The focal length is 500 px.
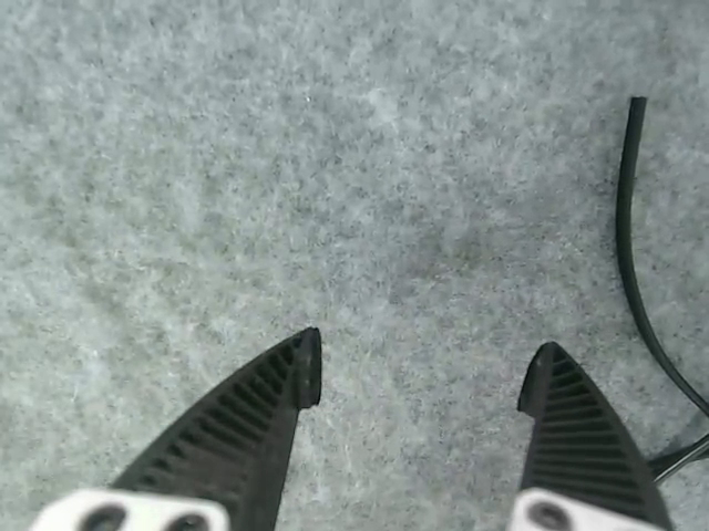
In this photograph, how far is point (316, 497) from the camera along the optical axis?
0.179 m

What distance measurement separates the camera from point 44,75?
148 mm

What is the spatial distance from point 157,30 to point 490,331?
14.3 centimetres

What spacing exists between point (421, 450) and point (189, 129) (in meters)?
0.134

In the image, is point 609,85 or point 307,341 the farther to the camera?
point 609,85

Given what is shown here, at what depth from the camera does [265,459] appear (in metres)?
0.089

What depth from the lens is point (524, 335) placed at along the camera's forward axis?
177 millimetres

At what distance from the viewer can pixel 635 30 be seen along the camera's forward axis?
0.538ft

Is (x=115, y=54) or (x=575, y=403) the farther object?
(x=115, y=54)

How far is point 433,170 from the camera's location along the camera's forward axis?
165mm

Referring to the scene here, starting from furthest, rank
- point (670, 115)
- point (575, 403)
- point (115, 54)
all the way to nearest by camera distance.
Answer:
point (670, 115)
point (115, 54)
point (575, 403)

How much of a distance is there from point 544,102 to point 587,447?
0.380ft

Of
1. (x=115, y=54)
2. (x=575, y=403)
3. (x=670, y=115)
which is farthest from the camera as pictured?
(x=670, y=115)

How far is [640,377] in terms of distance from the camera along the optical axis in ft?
0.606

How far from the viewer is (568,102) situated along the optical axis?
0.544 feet

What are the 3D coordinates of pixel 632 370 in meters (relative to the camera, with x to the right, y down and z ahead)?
(0.097, 0.038, 0.184)

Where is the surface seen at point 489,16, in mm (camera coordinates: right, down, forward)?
(39, -79, 159)

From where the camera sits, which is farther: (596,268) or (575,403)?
(596,268)

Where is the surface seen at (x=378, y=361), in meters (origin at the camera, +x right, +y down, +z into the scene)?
(0.004, 0.033, 0.173)

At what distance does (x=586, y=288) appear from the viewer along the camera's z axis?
177 millimetres

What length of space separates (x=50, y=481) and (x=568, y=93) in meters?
0.216

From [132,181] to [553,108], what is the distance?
0.137 meters

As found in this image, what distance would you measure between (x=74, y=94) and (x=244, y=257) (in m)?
0.069
